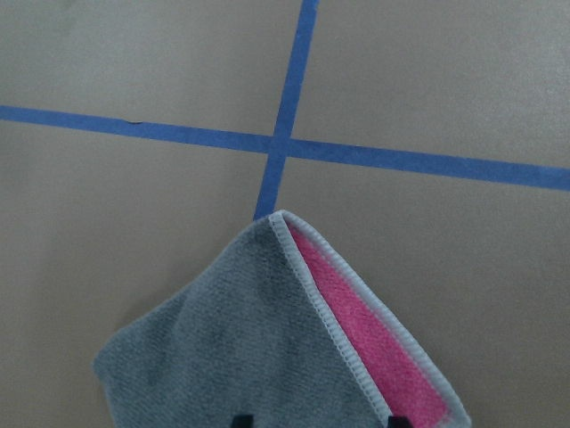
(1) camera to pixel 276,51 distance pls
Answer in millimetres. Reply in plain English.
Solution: Pixel 276,51 is at a depth of 232 millimeters.
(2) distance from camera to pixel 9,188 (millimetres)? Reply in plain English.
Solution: From the viewpoint of this photo, pixel 9,188 is 262 millimeters away.
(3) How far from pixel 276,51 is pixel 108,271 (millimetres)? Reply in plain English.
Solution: The vector from pixel 108,271 to pixel 276,51 has a length of 156 millimeters.
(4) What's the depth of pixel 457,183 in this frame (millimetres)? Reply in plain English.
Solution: From the lens, pixel 457,183 is about 191 millimeters away.
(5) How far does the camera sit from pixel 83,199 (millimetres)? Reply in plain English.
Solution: In this image, the depth of pixel 83,199 is roughly 245 millimeters.
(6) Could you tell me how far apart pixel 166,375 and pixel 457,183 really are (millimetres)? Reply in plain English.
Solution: The 3D distance between pixel 166,375 and pixel 457,183 comes to 162 millimeters.
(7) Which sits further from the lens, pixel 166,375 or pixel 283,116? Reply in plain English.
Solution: Given pixel 283,116 and pixel 166,375, the farther one from the lens is pixel 283,116.
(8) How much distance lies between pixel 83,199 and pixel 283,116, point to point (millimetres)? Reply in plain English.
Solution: The distance of pixel 83,199 from pixel 283,116 is about 130 millimeters.
